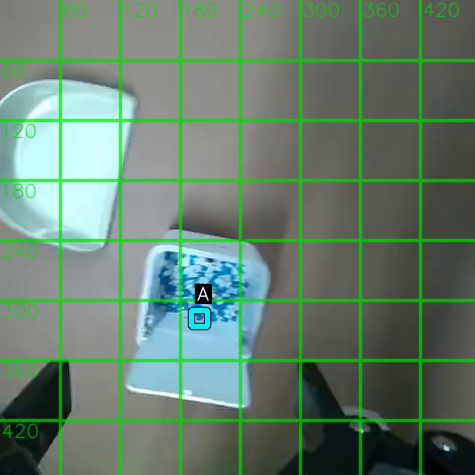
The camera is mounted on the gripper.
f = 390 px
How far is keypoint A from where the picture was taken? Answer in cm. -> 60.1 cm
